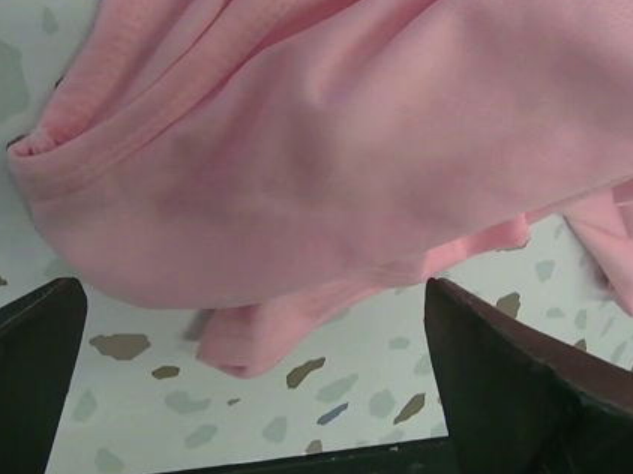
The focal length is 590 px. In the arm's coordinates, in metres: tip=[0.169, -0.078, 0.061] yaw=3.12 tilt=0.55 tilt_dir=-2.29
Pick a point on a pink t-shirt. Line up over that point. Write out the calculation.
Pink t-shirt: at (395, 81)
Spot straight below the gripper: (210, 224)
Gap right in the image ≈ 0.042 m
Gap up in the image ≈ 0.048 m
Image right, in the arm's axes = (cos(yaw), sin(yaw)) = (cos(3.12), sin(3.12)) = (-1.000, 0.022)
Image up, in the arm's axes = (-sin(yaw), cos(yaw)) = (-0.022, -1.000)
Move = gap right · image right + gap up · image up = 0.042 · (-1.000, 0.022) + 0.048 · (-0.022, -1.000) = (-0.043, -0.047) m
Target = tip + move = (0.169, -0.078) + (-0.043, -0.047) = (0.126, -0.125) m
Distance to move = √((-0.043)² + (-0.047)²) = 0.064 m
Lined up before moving (within 0.02 m)? 0.064 ≥ 0.02, so no
